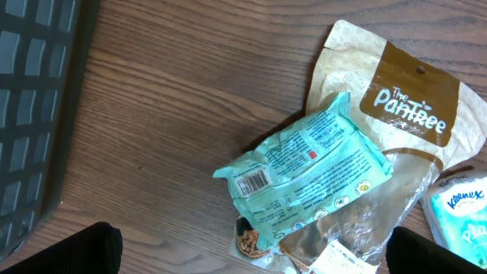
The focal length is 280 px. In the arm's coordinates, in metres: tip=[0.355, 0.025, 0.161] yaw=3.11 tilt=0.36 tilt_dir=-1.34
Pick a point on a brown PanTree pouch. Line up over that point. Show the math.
Brown PanTree pouch: pixel (423, 115)
Going straight down, the gripper lands at: (265, 164)
Offset right in the image: about 0.117 m
Offset up in the image: about 0.042 m
Image right, in the arm's axes = (cos(yaw), sin(yaw)) = (cos(3.11), sin(3.11)) = (-1.000, 0.032)
Image up, in the arm's axes = (-sin(yaw), cos(yaw)) = (-0.032, -1.000)
Move = offset right * image right + offset up * image up = 0.117 * (-1.000, 0.032) + 0.042 * (-0.032, -1.000) = (-0.118, -0.038) m
New position = tip + move = (0.355, 0.025) + (-0.118, -0.038) = (0.237, -0.013) m
Distance to move = sqrt((-0.118)^2 + (-0.038)^2) = 0.124 m
Lined up already (within 0.02 m)? 0.124 >= 0.02, so no
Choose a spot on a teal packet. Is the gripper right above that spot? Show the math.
Teal packet: pixel (317, 164)
Going straight down, the gripper lands at: (265, 164)
Offset right in the image: about 0.040 m
Offset up in the image: about 0.003 m
Image right, in the arm's axes = (cos(yaw), sin(yaw)) = (cos(3.11), sin(3.11)) = (-1.000, 0.032)
Image up, in the arm's axes = (-sin(yaw), cos(yaw)) = (-0.032, -1.000)
Move = offset right * image right + offset up * image up = 0.040 * (-1.000, 0.032) + 0.003 * (-0.032, -1.000) = (-0.040, -0.002) m
New position = tip + move = (0.355, 0.025) + (-0.040, -0.002) = (0.315, 0.023) m
Distance to move = sqrt((-0.040)^2 + (-0.002)^2) = 0.040 m
Lined up (within 0.02 m)? 0.040 >= 0.02, so no
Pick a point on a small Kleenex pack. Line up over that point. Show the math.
Small Kleenex pack: pixel (460, 200)
Going straight down, the gripper lands at: (265, 164)
Offset right in the image: about 0.157 m
Offset up in the image: about -0.026 m
Image right, in the arm's axes = (cos(yaw), sin(yaw)) = (cos(3.11), sin(3.11)) = (-1.000, 0.032)
Image up, in the arm's axes = (-sin(yaw), cos(yaw)) = (-0.032, -1.000)
Move = offset right * image right + offset up * image up = 0.157 * (-1.000, 0.032) + (-0.026) * (-0.032, -1.000) = (-0.156, 0.031) m
New position = tip + move = (0.355, 0.025) + (-0.156, 0.031) = (0.199, 0.056) m
Distance to move = sqrt((-0.156)^2 + 0.031^2) = 0.159 m
Lined up already (within 0.02 m)? 0.159 >= 0.02, so no
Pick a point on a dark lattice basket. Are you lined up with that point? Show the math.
Dark lattice basket: pixel (35, 19)
Going straight down, the gripper lands at: (265, 164)
Offset right in the image: about -0.152 m
Offset up in the image: about 0.102 m
Image right, in the arm's axes = (cos(yaw), sin(yaw)) = (cos(3.11), sin(3.11)) = (-1.000, 0.032)
Image up, in the arm's axes = (-sin(yaw), cos(yaw)) = (-0.032, -1.000)
Move = offset right * image right + offset up * image up = -0.152 * (-1.000, 0.032) + 0.102 * (-0.032, -1.000) = (0.149, -0.107) m
New position = tip + move = (0.355, 0.025) + (0.149, -0.107) = (0.504, -0.082) m
Distance to move = sqrt(0.149^2 + (-0.107)^2) = 0.183 m
Lined up (within 0.02 m)? 0.183 >= 0.02, so no
